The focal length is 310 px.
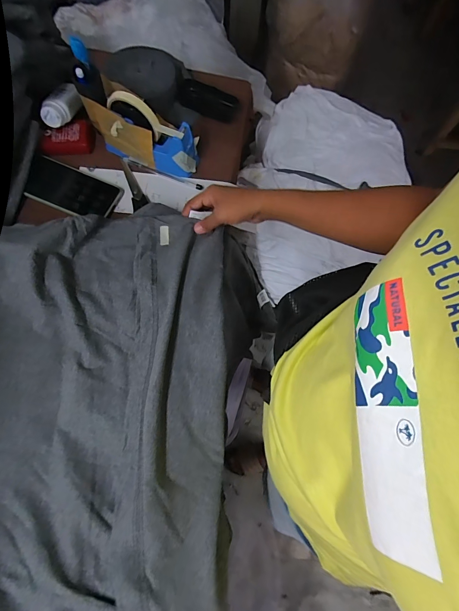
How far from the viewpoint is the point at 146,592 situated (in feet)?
1.039

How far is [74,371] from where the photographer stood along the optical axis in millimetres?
412

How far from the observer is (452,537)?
140 mm

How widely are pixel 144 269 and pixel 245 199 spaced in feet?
0.569

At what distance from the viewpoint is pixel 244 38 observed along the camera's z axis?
51.12 inches

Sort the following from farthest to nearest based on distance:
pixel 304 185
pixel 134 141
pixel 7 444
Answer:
pixel 304 185 > pixel 134 141 > pixel 7 444

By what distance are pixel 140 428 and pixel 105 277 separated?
0.216 metres

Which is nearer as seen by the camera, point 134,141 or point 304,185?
point 134,141

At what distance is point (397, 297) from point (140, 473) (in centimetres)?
32.6

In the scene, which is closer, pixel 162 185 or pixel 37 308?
pixel 37 308

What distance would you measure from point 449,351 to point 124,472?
0.357m

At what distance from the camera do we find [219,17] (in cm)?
77.8

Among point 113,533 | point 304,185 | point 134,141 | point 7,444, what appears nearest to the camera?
point 113,533

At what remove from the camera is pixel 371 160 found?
2.431ft

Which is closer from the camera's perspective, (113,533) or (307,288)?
(113,533)

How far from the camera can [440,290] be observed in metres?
0.179

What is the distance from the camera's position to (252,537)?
1079 millimetres

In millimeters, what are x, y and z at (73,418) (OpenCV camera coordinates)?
(-195, 141, 390)

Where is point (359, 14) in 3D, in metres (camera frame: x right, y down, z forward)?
(0.409, -0.915, 0.981)

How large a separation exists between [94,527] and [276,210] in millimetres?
433

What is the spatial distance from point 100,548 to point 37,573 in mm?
58

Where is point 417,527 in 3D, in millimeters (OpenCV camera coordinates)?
(90, 107, 150)

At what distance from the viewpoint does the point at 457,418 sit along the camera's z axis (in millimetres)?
157
